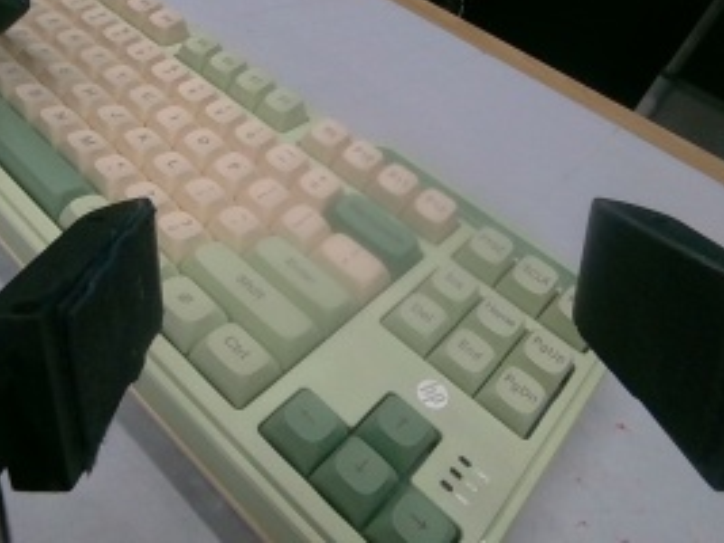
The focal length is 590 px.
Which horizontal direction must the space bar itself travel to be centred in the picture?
right

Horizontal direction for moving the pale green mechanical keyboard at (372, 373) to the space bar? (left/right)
left

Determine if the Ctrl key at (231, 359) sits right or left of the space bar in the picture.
right

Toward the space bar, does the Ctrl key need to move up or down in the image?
up

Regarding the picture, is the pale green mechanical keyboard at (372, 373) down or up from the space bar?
down

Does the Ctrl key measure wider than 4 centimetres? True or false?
false

